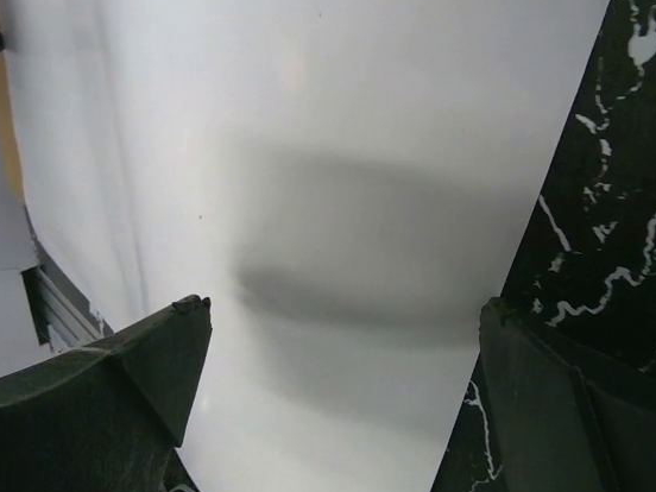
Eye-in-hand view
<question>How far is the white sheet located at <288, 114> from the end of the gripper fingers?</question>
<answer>Close to 7.6cm.</answer>
